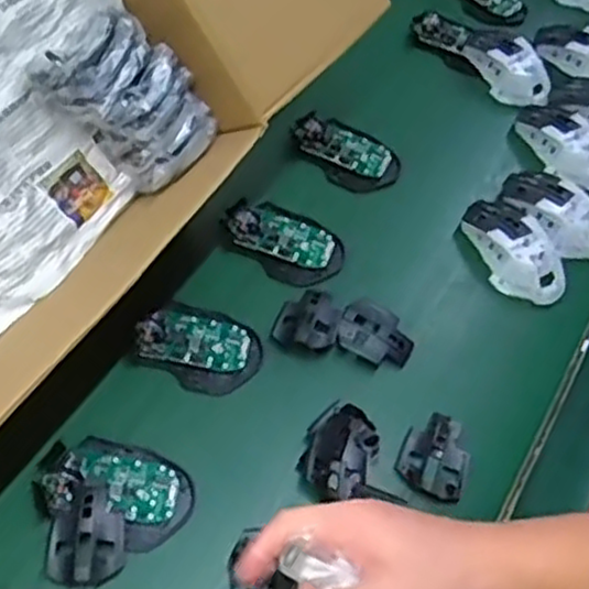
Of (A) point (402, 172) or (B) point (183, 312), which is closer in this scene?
(B) point (183, 312)

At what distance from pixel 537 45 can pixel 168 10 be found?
485 millimetres

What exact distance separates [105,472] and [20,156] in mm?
247

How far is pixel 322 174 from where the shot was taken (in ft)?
2.54

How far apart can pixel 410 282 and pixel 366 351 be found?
10.3cm

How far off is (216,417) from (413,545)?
0.796 ft

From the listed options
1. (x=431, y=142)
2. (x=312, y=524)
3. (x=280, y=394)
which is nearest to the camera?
(x=312, y=524)

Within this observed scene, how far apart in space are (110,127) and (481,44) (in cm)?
47.8

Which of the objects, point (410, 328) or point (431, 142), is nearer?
point (410, 328)

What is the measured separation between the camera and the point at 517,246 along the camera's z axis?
71.3cm

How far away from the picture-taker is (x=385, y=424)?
655 millimetres

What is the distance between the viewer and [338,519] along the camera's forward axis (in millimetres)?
439

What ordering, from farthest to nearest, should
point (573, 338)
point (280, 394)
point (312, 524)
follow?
1. point (573, 338)
2. point (280, 394)
3. point (312, 524)

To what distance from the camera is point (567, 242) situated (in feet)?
2.45

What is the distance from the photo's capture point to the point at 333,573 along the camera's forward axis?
1.394 ft

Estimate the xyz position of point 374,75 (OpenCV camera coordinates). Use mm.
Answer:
(88, -241, 852)

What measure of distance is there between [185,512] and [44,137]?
305mm

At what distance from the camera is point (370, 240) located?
2.433 ft

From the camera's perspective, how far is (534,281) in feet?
2.33

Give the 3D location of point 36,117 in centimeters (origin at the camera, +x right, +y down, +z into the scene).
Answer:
(-19.5, -13.4, 57.5)

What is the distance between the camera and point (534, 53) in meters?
0.85

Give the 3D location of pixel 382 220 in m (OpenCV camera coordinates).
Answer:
(0.085, -0.072, 0.756)

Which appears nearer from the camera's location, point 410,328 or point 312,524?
point 312,524
